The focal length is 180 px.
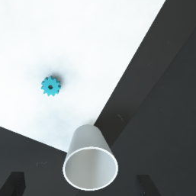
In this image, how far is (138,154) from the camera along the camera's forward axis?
4.213 ft

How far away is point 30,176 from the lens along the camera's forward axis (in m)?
0.39

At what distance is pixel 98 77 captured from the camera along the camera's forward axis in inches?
13.25

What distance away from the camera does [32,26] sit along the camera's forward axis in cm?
29.8

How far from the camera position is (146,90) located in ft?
1.17

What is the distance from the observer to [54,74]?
1.067 feet

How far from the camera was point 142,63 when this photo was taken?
13.37 inches
